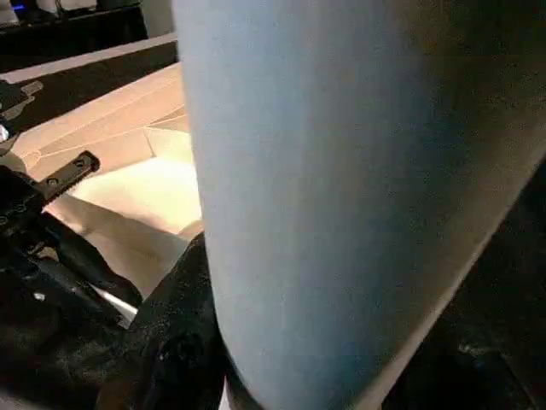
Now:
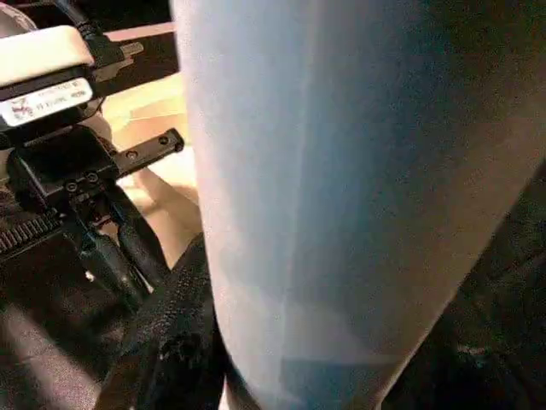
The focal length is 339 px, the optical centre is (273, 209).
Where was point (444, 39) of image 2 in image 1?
on the gripper
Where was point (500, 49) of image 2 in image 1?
on the gripper
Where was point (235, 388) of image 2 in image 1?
on the gripper
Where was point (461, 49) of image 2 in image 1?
on the gripper
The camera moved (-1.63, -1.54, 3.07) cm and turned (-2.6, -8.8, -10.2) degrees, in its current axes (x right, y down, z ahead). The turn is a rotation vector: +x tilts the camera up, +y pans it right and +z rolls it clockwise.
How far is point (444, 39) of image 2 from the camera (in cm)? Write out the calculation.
In image 1: it moves with the camera, so can't triangulate
Estimated depth ≈ 3.3 cm
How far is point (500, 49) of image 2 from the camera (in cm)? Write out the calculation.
In image 1: it moves with the camera, so can't triangulate
Estimated depth ≈ 3.3 cm
